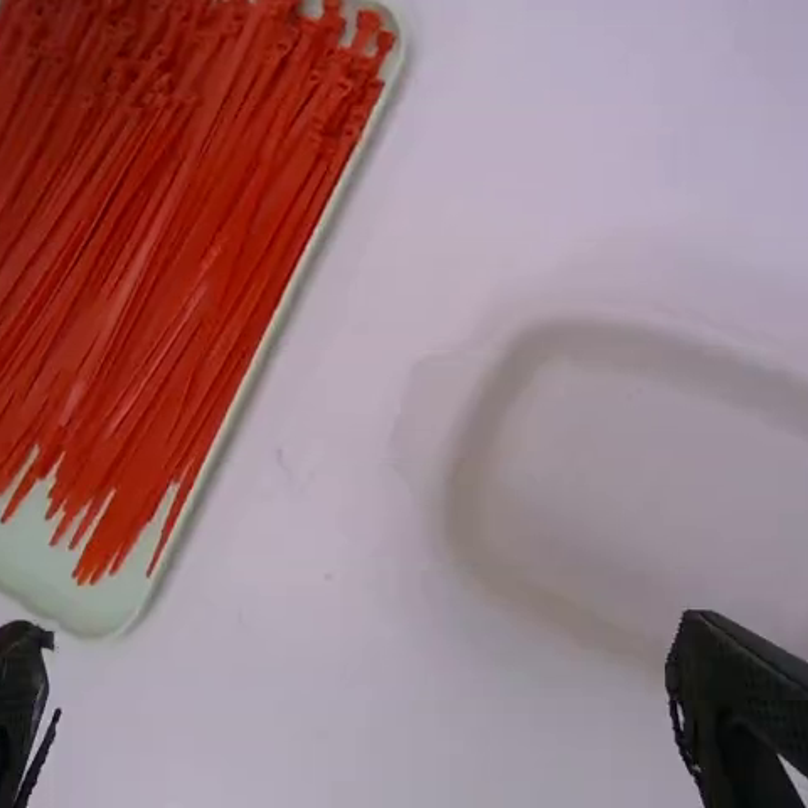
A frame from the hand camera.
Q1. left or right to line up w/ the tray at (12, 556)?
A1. The lateral correction needed for the tray is to the left.

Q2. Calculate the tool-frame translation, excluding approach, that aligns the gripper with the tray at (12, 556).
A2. Aligning the claw with the tray at (12, 556) in the end effector's frame takes 19.2 cm to the left and 15.7 cm down.

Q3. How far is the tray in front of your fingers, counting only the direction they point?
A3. Only counting the approach direction, the tray is forward of the fingertip plane by 21.9 cm.

